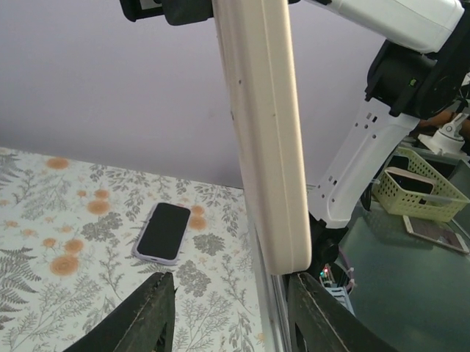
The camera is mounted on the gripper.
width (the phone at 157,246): 3 inches.
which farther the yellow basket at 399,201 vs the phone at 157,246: The yellow basket.
